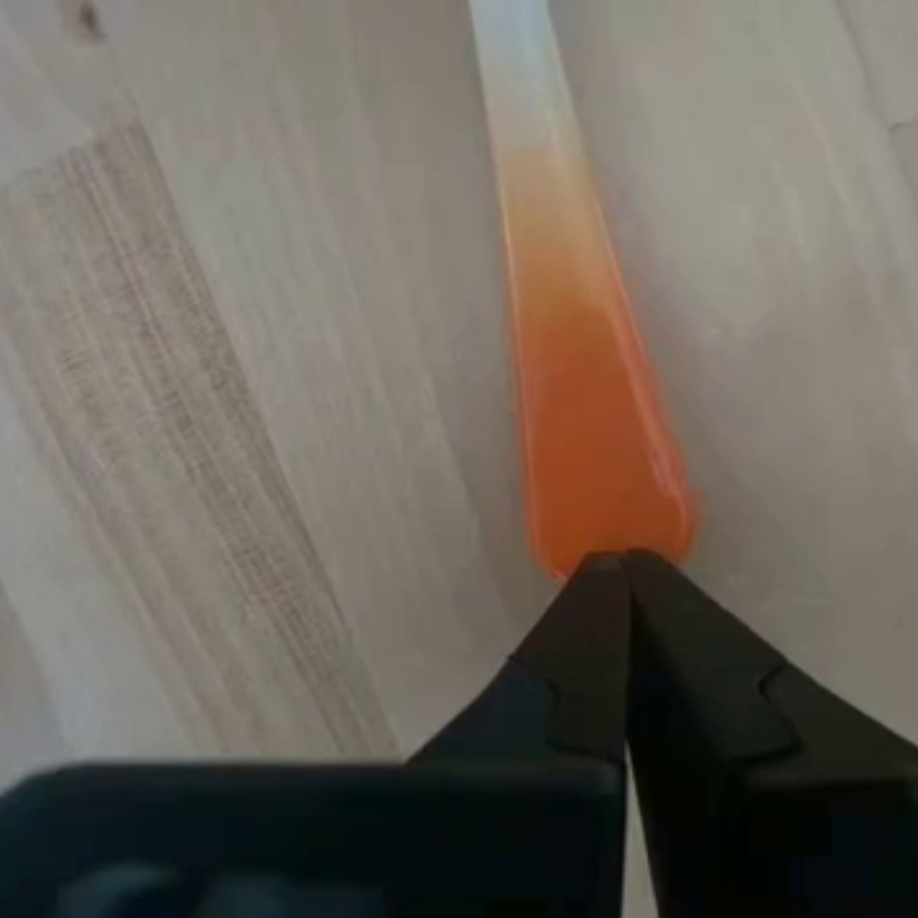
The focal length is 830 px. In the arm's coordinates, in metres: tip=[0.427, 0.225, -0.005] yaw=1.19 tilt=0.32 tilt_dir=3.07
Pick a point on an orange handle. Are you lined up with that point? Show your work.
Orange handle: pixel (605, 521)
Spot straight below the gripper: (623, 598)
Offset right in the image ≈ -0.001 m
Offset up in the image ≈ 0.011 m
Image right, in the arm's axes = (cos(yaw), sin(yaw)) = (cos(1.19), sin(1.19)) = (0.372, 0.928)
Image up, in the arm's axes = (-sin(yaw), cos(yaw)) = (-0.928, 0.372)
Move = offset right × image right + offset up × image up = -0.001 × (0.372, 0.928) + 0.011 × (-0.928, 0.372) = (-0.011, 0.003) m
New position = tip + move = (0.427, 0.225) + (-0.011, 0.003) = (0.416, 0.228) m
Length of the move = √((-0.011)² + 0.003²) = 0.011 m
Lined up (within 0.02 m)? 0.011 < 0.02, so yes
